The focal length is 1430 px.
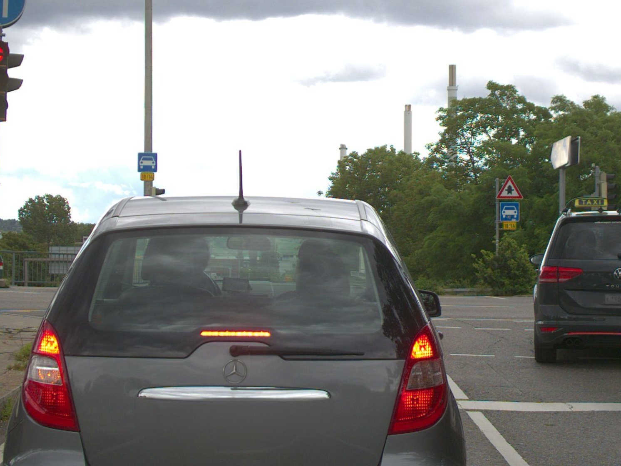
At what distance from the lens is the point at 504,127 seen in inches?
2860

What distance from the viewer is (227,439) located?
506 cm

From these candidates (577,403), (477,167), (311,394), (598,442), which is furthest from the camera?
(477,167)

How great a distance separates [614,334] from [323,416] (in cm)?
925

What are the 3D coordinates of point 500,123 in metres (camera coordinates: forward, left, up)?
(72.86, -9.73, 5.57)

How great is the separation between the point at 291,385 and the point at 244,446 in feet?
0.91

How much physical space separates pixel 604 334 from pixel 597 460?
509 centimetres

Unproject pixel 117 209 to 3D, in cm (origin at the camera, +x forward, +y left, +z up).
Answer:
(534, 72, 9)

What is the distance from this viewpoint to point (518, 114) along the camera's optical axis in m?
73.3

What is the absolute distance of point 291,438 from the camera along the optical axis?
16.7 feet

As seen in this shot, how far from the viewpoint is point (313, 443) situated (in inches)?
196

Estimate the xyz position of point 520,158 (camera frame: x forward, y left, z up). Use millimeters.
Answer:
(60880, -8965, 3176)

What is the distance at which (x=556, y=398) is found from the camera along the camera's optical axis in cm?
1207

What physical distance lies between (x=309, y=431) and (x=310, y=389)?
0.48 feet

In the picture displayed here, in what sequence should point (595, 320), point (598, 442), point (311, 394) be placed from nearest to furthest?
point (311, 394) < point (598, 442) < point (595, 320)

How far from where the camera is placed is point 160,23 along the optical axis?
46.3 metres

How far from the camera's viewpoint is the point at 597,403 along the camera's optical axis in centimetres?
1171

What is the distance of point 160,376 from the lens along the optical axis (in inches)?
199

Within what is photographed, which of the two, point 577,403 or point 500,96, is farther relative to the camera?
point 500,96

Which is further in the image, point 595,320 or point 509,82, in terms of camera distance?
point 509,82

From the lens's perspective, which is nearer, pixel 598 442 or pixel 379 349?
pixel 379 349

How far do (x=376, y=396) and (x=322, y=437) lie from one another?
9.4 inches

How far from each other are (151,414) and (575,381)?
895 centimetres
